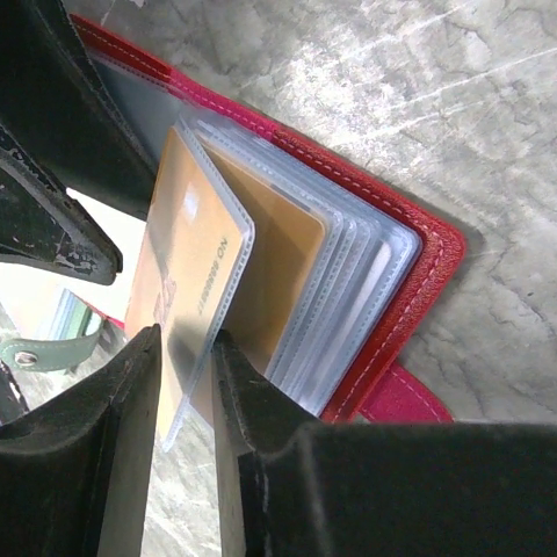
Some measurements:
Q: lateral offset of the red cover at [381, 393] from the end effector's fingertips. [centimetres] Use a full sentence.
The left/right gap between the gripper fingers and the red cover at [381, 393] measures 5 centimetres to the right.

